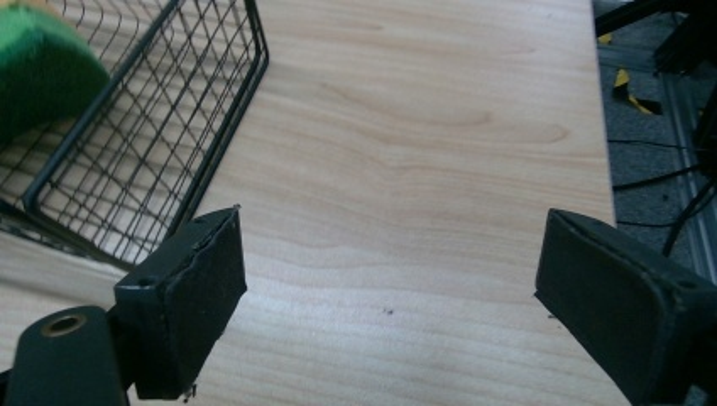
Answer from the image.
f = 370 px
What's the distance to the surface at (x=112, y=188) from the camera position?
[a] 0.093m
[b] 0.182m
[b] 0.182m

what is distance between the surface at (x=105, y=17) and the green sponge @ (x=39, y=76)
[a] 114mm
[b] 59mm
[a] 114mm

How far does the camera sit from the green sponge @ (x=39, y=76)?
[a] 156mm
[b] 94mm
[a] 156mm

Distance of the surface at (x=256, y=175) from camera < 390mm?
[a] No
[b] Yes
[b] Yes

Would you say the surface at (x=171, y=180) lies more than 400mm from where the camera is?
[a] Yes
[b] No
[b] No

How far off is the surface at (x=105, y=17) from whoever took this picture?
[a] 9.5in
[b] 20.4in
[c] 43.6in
[a] 9.5in

